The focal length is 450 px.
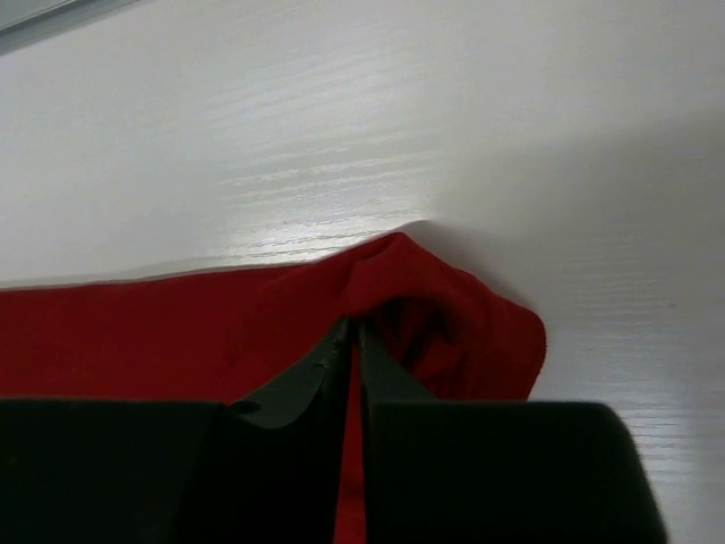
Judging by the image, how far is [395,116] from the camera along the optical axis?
15.0 cm

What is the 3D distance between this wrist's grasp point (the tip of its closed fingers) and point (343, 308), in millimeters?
7

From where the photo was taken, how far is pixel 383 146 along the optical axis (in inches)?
6.05

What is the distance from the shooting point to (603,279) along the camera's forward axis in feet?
0.466

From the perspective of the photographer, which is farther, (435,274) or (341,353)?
(435,274)

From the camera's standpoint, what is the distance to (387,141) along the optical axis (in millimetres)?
153

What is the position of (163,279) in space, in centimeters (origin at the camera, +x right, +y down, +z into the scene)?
(-9.1, 0.5, 19.3)

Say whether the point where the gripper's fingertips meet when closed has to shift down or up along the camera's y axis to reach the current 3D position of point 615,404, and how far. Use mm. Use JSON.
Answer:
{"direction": "down", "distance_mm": 27}

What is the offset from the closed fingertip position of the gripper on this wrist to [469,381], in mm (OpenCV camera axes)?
(37, 18, -4)

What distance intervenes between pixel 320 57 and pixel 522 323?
114 mm

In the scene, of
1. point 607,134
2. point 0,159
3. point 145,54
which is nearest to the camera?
point 607,134

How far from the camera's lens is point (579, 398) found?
15.2cm

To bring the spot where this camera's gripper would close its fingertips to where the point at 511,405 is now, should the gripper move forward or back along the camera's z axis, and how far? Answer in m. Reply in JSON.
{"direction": "back", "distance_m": 0.115}

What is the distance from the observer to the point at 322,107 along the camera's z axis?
157mm

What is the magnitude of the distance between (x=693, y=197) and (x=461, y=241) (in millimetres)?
69

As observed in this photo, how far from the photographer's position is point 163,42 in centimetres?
17.0

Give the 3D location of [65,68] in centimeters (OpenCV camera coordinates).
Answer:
(-13.0, -8.5, 18.6)

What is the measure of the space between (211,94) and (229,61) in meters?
0.014

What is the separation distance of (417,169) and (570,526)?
133 millimetres

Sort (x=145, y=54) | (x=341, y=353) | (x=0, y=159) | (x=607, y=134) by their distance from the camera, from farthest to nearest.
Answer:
(x=0, y=159)
(x=145, y=54)
(x=607, y=134)
(x=341, y=353)

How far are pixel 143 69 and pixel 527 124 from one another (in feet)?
0.487

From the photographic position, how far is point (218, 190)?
6.94 inches

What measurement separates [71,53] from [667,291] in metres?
0.243

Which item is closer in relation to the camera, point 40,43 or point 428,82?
point 428,82

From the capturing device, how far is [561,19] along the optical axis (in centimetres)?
13.1

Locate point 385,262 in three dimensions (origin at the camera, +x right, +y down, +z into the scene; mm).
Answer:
(4, -2, 143)
